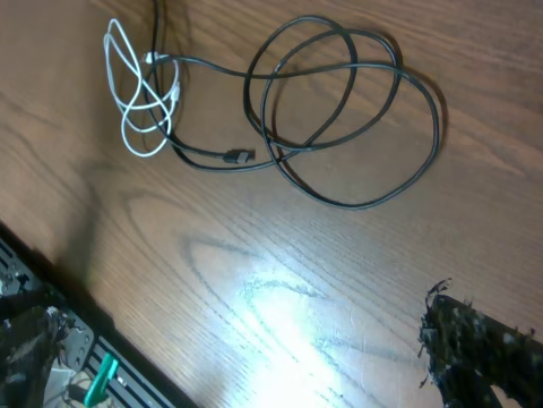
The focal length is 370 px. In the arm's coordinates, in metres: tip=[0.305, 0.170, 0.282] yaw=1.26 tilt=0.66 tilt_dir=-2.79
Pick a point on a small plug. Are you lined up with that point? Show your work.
Small plug: pixel (240, 156)
Where the gripper would land if lowered straight down: (361, 260)
Gap right in the picture ≈ -0.128 m
Gap up in the picture ≈ 0.111 m
Picture right, in the arm's axes = (cos(yaw), sin(yaw)) = (cos(1.26), sin(1.26)) = (0.306, 0.952)
Picture up, in the arm's axes = (-sin(yaw), cos(yaw)) = (-0.952, 0.306)
Move = gap right * picture right + gap up * picture up = -0.128 * (0.306, 0.952) + 0.111 * (-0.952, 0.306) = (-0.145, -0.088) m
Target = tip + move = (0.305, 0.170) + (-0.145, -0.088) = (0.160, 0.082) m
Distance to move = sqrt((-0.145)^2 + (-0.088)^2) = 0.170 m
Lined up (within 0.02 m)? 0.170 >= 0.02, so no
